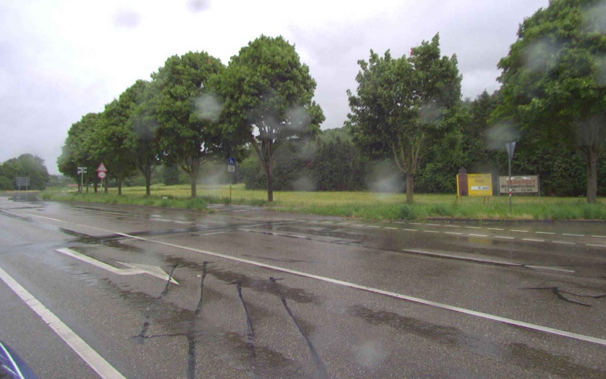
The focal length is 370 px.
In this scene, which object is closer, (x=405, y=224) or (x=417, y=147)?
(x=405, y=224)

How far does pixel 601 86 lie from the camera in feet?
52.6

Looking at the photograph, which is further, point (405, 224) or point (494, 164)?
point (494, 164)

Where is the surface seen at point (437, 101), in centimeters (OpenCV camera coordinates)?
(766, -485, 2075)

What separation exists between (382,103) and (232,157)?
14.5 m

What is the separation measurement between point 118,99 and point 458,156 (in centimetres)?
3790

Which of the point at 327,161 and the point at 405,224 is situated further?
the point at 327,161

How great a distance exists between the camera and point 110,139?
115ft

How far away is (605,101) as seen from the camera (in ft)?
52.6

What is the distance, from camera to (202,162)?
3179cm

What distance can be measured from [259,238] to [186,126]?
2047 cm

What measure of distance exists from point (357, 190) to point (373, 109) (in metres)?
35.6

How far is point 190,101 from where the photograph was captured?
27855 millimetres

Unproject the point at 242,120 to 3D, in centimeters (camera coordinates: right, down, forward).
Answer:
(-366, -402, 2201)

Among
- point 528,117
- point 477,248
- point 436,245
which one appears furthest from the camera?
point 477,248

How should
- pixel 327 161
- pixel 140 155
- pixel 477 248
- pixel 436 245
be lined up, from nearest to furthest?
pixel 436 245 < pixel 477 248 < pixel 140 155 < pixel 327 161

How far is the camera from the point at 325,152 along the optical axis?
61835 mm

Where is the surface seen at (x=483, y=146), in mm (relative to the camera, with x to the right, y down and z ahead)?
(21272, -4911, 43228)

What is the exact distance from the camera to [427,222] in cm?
1487

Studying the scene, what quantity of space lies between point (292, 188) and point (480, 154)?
3197cm

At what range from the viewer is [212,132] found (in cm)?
2780

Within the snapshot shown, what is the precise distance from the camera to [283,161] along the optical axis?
2725 inches

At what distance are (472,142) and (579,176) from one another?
447 inches
